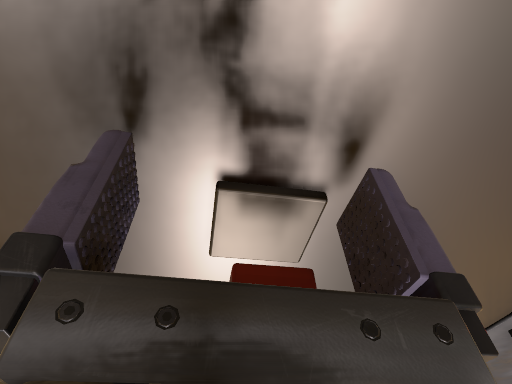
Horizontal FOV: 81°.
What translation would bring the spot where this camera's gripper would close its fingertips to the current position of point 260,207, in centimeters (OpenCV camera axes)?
(0.5, 1.1, 2.8)

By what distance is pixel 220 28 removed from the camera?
107 millimetres

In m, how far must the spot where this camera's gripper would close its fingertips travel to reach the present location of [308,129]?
0.037

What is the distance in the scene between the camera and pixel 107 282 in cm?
6.1

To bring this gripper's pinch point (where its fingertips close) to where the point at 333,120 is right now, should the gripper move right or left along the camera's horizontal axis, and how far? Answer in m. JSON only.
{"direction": "right", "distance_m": 0.038}

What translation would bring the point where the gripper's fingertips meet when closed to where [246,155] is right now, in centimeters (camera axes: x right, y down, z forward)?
(-0.2, -1.5, 1.4)

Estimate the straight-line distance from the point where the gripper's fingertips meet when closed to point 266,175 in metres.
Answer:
0.025

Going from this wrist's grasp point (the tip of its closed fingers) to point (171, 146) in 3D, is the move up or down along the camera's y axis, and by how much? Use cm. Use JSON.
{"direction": "up", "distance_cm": 1.8}

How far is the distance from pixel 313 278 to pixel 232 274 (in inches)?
1.44

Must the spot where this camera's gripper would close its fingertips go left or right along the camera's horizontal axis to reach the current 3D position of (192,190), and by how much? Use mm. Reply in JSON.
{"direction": "left", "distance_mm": 31}

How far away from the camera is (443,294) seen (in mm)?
83

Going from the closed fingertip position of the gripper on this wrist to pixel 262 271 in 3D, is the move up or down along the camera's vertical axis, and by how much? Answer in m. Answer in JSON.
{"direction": "down", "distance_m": 0.038}

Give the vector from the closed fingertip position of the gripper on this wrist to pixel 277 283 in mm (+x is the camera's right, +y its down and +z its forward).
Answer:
(12, 43, -2)

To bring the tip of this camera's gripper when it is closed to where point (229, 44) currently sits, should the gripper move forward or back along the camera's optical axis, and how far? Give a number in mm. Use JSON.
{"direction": "back", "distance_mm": 21}

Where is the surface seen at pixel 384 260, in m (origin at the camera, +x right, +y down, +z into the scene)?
(0.046, 0.024, 0.107)

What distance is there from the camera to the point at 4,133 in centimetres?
13.4

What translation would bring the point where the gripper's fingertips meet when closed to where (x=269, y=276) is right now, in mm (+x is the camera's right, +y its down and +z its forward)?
(9, 40, 0)

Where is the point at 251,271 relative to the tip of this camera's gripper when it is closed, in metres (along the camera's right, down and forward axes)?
(0.001, 0.038, 0.000)
